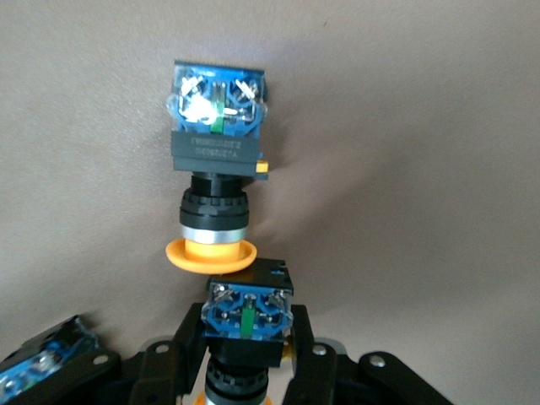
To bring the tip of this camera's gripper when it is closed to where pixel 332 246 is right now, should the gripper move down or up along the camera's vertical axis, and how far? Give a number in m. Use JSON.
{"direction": "up", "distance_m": 0.038}

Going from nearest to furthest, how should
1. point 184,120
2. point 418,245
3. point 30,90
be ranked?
point 184,120, point 30,90, point 418,245

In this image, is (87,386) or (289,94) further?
(289,94)

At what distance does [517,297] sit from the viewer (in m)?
0.184

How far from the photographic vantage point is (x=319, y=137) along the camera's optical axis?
153 millimetres

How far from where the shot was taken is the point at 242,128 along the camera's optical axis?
122 mm

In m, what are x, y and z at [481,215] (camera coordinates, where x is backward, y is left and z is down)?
(-0.169, -0.109, 0.006)

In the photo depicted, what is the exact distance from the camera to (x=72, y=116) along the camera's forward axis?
5.67 inches

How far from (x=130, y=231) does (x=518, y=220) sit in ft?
0.658

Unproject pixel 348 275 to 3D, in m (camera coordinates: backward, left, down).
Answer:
(-0.173, -0.040, 0.038)

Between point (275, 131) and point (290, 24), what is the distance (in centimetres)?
4.6

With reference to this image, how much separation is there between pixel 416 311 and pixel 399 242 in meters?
0.044

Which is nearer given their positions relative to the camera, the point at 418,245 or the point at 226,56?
the point at 226,56

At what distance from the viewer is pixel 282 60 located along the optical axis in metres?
0.144

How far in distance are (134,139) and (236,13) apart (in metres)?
0.071

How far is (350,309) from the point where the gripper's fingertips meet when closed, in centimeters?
5.6

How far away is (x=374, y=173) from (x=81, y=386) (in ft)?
0.467

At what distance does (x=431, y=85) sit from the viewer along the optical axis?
15.1cm

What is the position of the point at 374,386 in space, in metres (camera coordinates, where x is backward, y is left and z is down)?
(-0.100, -0.032, 0.056)

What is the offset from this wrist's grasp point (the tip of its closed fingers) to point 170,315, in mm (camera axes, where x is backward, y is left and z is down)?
(-9, 43, -1)

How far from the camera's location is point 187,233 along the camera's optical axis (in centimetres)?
12.8

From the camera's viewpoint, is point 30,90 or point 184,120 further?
point 30,90

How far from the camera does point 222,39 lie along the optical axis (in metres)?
0.140

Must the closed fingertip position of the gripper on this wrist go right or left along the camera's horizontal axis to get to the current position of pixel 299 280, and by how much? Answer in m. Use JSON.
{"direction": "right", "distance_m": 0.025}

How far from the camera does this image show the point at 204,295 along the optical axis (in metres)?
0.171

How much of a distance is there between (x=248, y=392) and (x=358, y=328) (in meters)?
0.074

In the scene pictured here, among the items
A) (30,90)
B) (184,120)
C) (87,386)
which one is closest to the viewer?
(87,386)
